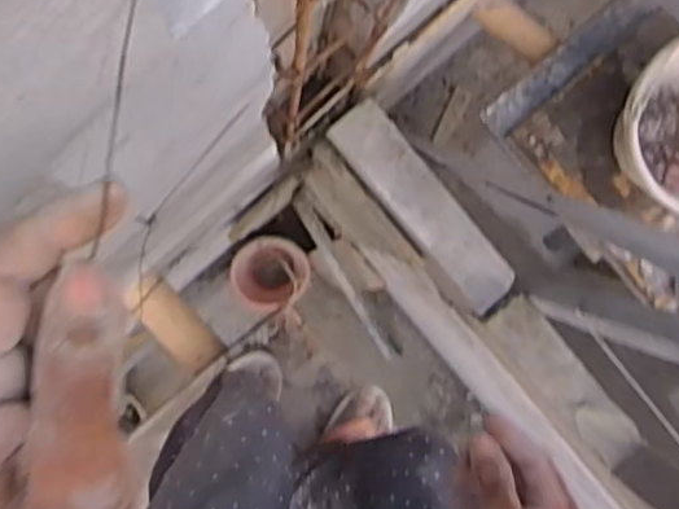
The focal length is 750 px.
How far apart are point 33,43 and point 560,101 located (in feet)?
3.573

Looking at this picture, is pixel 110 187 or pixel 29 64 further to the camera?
pixel 110 187

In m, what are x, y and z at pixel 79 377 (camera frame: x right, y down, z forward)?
(-0.074, 0.035, 0.214)

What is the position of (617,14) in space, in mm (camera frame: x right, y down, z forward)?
(454, -391, 1241)

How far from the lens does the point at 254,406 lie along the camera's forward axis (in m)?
0.736

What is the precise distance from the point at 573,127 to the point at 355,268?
1.698 m

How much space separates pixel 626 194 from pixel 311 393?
1.941 ft

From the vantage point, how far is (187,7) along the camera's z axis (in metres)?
0.284

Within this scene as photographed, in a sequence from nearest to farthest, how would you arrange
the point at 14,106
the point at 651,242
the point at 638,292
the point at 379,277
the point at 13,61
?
the point at 13,61 < the point at 14,106 < the point at 651,242 < the point at 638,292 < the point at 379,277

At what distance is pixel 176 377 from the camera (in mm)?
1253

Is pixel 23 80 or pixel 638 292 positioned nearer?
pixel 23 80

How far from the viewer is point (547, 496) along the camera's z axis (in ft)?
1.639

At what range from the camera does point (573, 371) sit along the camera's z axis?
115.4cm

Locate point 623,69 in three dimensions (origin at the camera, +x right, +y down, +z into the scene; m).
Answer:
(0.441, -0.286, 1.173)

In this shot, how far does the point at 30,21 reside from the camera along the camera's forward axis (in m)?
0.182

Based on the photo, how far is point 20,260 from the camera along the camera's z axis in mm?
215

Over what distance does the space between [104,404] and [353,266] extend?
8.552ft

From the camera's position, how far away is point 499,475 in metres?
0.489

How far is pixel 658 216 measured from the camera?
1.216 metres

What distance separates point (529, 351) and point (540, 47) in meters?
0.522

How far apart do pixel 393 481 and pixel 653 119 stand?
2.531 feet

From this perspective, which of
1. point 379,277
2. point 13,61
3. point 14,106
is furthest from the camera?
point 379,277

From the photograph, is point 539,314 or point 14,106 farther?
point 539,314
